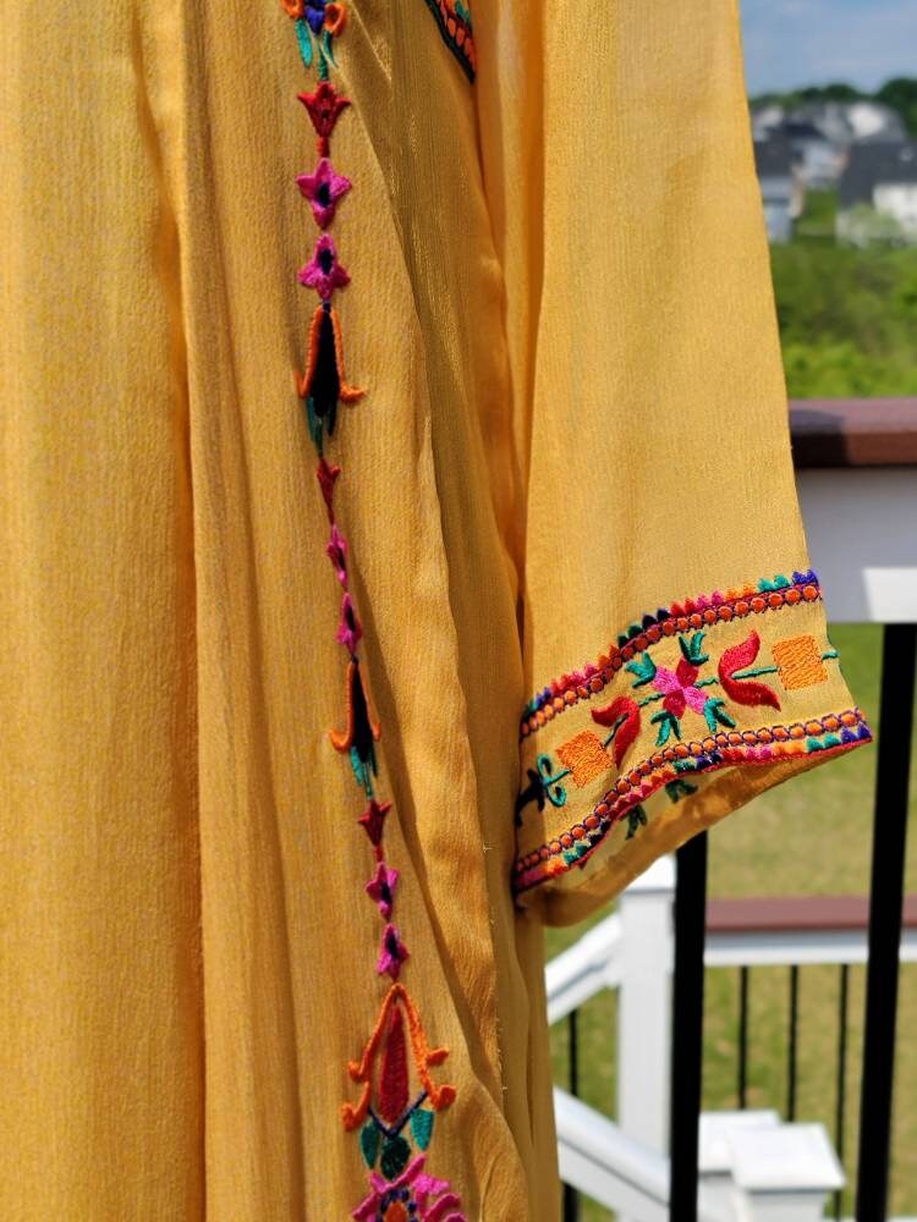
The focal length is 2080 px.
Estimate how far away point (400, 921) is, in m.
0.958
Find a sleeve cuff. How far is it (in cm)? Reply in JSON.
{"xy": [674, 736], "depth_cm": 98.3}
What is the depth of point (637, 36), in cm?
97.4
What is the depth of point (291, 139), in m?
0.941
